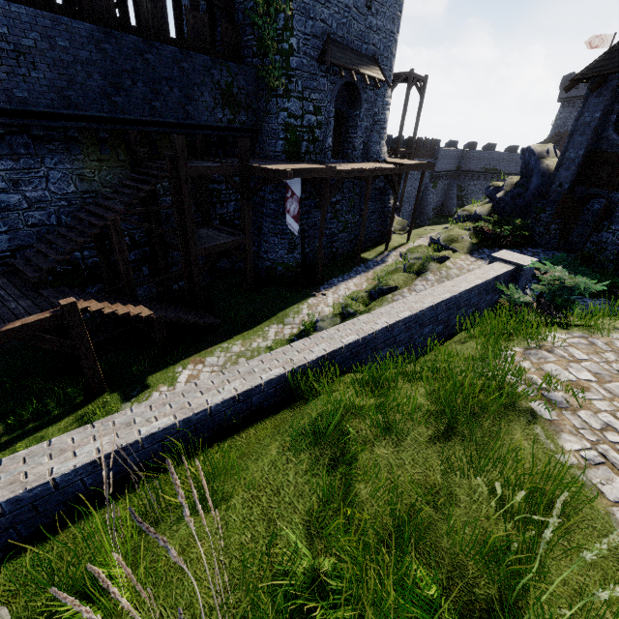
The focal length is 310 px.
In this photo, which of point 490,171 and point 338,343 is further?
point 490,171

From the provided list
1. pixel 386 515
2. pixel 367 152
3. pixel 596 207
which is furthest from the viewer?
pixel 367 152

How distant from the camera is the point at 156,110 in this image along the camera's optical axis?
12.5 meters

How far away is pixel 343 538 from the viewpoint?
2322 mm

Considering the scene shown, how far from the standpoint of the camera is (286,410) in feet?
14.1

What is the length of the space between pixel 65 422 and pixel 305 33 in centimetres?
1823

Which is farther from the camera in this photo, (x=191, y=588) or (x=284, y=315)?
(x=284, y=315)

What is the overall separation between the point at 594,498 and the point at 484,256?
49.0 ft

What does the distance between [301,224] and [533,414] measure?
15.6 metres

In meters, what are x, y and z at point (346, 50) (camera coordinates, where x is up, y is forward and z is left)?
(13.74, 16.44, -1.98)

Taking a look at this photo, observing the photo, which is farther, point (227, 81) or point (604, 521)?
point (227, 81)

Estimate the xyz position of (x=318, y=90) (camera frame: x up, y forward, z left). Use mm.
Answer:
(11480, 16219, -481)

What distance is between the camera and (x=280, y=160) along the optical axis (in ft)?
53.9

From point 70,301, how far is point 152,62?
32.8 feet

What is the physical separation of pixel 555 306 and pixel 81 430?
29.4 ft

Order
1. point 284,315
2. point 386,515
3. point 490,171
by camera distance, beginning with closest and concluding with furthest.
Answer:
point 386,515, point 284,315, point 490,171

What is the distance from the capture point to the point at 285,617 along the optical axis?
2154 mm

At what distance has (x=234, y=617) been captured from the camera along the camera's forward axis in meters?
2.10

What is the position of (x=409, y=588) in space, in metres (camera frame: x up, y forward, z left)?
(-1.82, 2.02, -0.65)

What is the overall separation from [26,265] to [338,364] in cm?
1026

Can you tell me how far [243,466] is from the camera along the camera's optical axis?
3.13 metres

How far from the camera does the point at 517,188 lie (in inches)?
686

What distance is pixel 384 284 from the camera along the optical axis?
1357cm
